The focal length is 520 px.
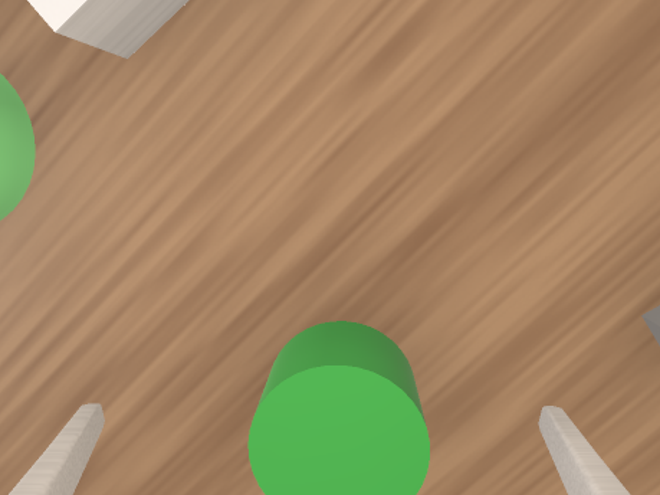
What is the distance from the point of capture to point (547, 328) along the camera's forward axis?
0.439 ft

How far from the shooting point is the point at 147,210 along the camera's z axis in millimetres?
133

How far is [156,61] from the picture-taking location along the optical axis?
0.125 meters

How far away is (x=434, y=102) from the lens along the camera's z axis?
4.89 inches

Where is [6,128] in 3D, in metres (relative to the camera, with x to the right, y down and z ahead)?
(-0.075, -0.028, 0.119)

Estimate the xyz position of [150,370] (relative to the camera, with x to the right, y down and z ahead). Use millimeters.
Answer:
(-49, 33, 141)

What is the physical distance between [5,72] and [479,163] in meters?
0.119

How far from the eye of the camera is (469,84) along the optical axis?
123 mm

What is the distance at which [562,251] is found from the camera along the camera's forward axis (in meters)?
0.130

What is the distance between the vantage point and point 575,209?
128 mm

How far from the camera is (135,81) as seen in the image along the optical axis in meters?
0.126

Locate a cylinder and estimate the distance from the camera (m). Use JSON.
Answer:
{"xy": [340, 429], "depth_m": 0.112}

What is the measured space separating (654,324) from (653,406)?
0.026 m
